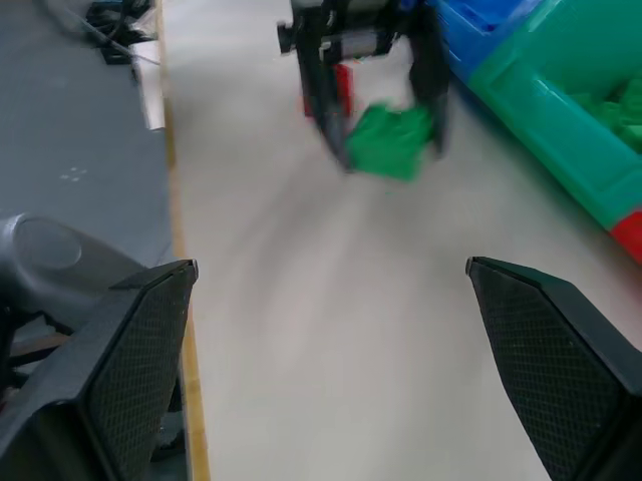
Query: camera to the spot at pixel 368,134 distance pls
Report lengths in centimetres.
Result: ~19.3 centimetres.
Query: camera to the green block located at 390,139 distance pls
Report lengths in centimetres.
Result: ~19.2 centimetres.
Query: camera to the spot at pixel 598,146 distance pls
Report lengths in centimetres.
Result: ~20.5 centimetres.
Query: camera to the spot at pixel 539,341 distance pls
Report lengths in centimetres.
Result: ~7.3 centimetres.
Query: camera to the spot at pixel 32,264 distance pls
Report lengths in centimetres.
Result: ~32.6 centimetres.
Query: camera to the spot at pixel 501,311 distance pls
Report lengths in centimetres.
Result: ~8.8 centimetres.
